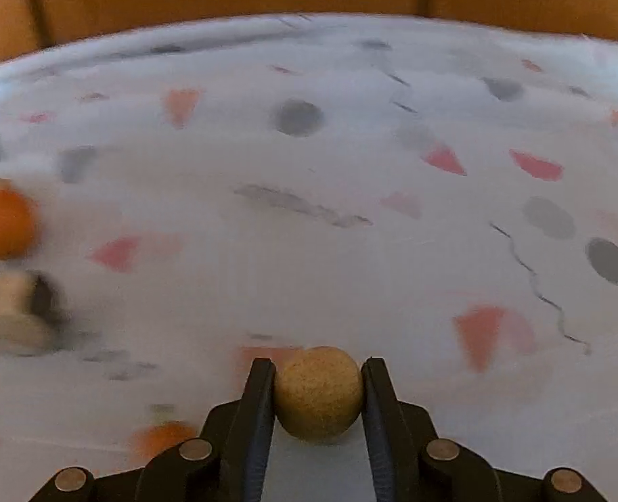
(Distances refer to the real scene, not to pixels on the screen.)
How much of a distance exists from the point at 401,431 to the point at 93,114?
10.13 inches

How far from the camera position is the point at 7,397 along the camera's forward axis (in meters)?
0.132

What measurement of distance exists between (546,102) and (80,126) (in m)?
0.313

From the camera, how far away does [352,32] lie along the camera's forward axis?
1.084 feet

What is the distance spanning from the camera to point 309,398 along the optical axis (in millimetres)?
100

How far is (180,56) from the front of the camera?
31.7 centimetres

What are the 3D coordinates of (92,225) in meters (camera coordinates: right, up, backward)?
(-0.115, 0.014, -0.199)

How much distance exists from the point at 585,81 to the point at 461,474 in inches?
15.66

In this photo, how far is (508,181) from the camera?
0.216 meters

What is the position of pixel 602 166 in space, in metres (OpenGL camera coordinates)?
(0.202, 0.060, -0.230)

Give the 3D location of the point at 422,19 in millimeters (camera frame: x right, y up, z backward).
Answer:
(104, 218, -336)

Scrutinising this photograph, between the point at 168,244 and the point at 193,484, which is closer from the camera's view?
the point at 193,484

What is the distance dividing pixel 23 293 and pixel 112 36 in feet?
0.984

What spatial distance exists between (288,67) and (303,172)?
5.22 inches

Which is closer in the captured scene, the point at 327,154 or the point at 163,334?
the point at 163,334

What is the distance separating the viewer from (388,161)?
0.736 feet

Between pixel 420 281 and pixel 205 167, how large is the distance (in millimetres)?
131

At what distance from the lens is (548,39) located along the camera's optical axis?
317mm

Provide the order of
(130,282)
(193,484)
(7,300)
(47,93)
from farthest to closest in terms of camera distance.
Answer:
1. (47,93)
2. (130,282)
3. (7,300)
4. (193,484)

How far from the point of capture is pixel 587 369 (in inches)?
5.45

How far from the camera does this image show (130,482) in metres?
0.069

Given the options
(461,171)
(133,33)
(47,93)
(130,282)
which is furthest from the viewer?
(133,33)

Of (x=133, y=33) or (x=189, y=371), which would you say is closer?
(x=189, y=371)
